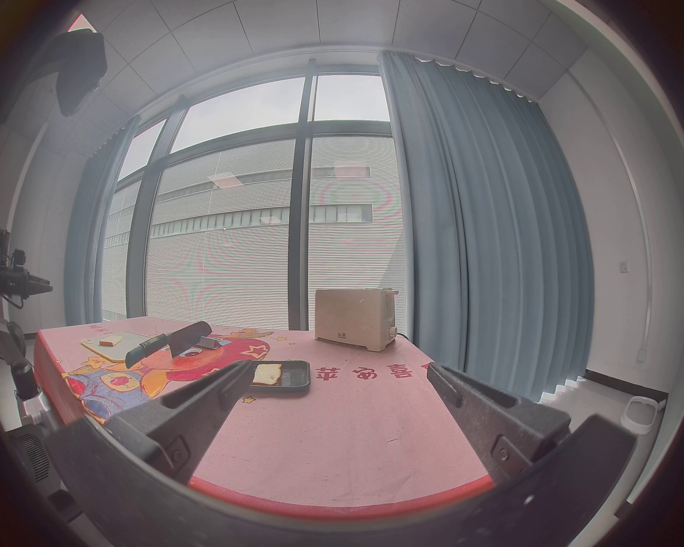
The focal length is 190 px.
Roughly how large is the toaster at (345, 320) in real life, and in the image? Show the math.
True span ≈ 23.8 cm
Edge pixels: (315, 320), (395, 320)
Span in pixels = 395 - 315 = 80 px
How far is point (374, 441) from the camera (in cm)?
15.9
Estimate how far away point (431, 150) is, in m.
0.78
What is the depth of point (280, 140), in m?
1.11
